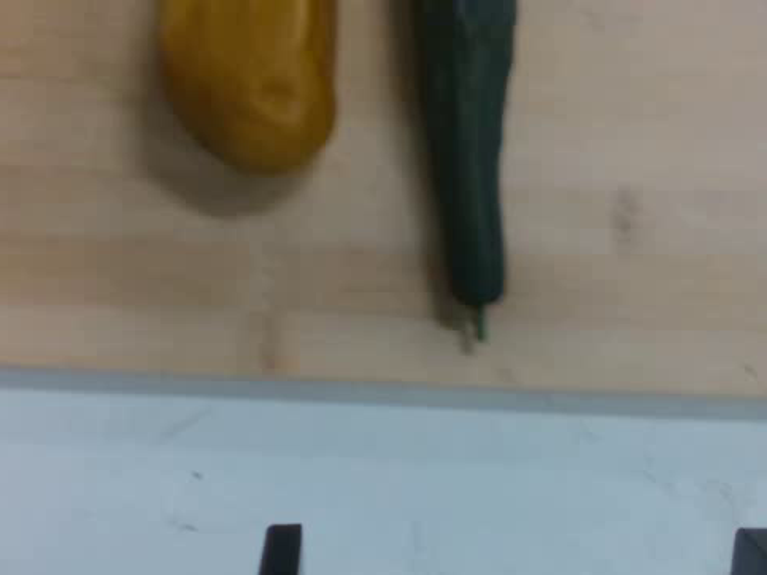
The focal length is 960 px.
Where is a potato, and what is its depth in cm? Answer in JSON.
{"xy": [248, 81], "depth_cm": 28.6}
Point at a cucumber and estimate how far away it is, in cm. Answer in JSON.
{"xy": [466, 143], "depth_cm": 30.6}
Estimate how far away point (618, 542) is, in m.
0.321
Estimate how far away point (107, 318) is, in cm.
33.0
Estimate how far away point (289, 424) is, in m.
0.327
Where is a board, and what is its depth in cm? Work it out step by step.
Location: (83, 239)
Endpoints: (339, 40), (339, 380)
Apparent size = 380 − 40 = 340 px
Real size ≈ 11.8 cm
Distance = focal length × real size ÷ apparent size = 960 × 11.8 ÷ 340 = 33.3 cm
